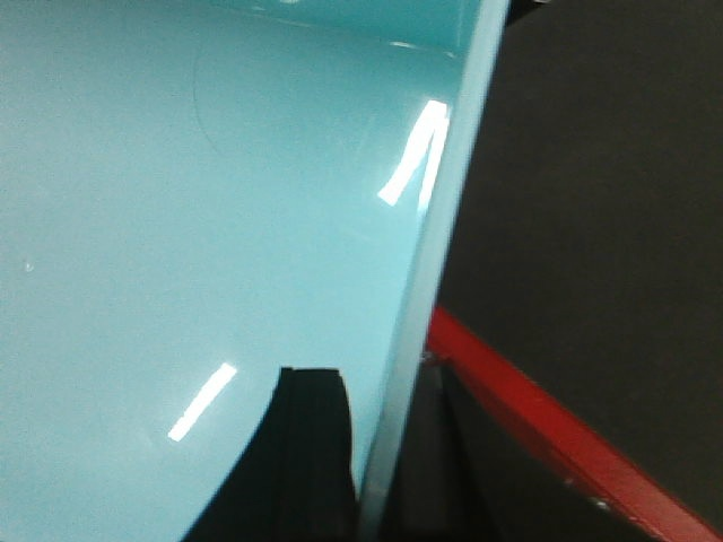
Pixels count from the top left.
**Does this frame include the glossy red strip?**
Yes

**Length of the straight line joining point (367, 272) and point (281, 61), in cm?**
8.5 centimeters

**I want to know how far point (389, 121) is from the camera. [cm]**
19.7 centimeters

